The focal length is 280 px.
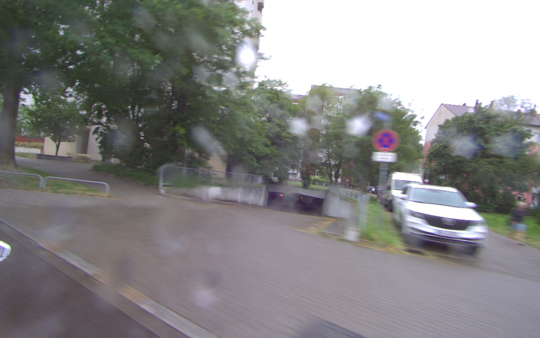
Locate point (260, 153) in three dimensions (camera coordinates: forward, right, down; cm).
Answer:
(2703, -108, -212)

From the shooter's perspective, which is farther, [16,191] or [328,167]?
[328,167]

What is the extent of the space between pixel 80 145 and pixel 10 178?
21.9 metres

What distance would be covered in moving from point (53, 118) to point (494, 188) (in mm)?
42609

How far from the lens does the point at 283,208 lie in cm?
3811

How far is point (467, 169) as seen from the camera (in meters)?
30.7

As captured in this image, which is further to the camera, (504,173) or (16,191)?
(504,173)

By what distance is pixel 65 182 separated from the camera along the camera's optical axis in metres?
11.0

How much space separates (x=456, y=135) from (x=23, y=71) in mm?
39481

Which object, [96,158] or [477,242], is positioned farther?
[96,158]

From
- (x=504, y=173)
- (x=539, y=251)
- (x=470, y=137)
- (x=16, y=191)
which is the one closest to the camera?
(x=16, y=191)

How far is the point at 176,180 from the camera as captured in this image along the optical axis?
12.9m

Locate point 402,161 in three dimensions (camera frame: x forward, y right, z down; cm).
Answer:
(2119, 1006, -113)

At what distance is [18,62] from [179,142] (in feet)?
22.0

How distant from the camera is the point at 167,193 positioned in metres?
11.8

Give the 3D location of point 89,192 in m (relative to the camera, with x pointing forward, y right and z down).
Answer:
(9.60, -6.30, 0.53)

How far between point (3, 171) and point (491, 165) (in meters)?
43.8

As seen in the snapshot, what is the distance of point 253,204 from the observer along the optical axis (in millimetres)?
22149

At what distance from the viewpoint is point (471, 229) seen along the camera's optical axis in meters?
6.91

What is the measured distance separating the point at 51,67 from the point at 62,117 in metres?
19.0

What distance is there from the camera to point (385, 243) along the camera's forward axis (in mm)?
7032

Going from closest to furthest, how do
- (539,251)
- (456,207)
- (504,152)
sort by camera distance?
(456,207), (539,251), (504,152)

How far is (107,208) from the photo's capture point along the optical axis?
25.5 feet
